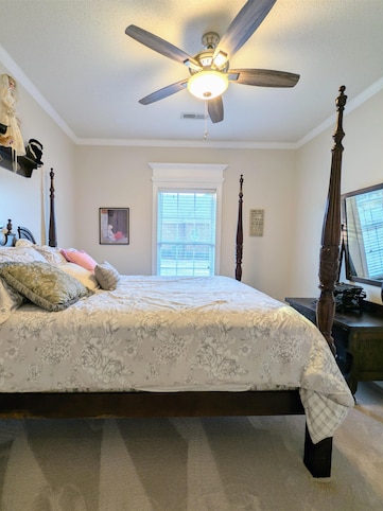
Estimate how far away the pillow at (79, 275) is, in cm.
218.4
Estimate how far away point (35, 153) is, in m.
2.650
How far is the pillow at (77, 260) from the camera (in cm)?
255.1
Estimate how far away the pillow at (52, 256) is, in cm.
224.0
